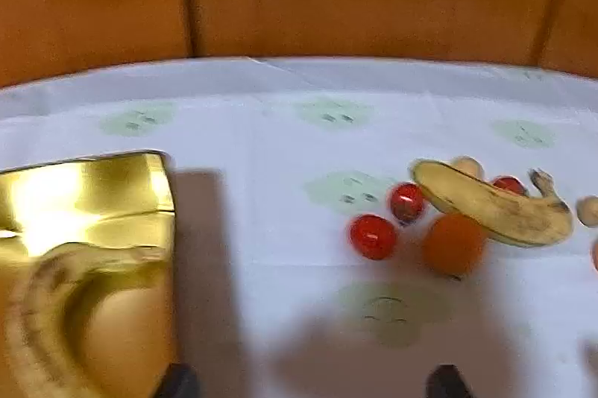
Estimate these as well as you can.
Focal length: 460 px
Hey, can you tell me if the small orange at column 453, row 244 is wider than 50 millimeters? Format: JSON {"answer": false}
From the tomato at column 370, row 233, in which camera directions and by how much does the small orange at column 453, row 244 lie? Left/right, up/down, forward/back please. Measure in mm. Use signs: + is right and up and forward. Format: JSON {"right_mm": 49, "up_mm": -6, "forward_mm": -11}
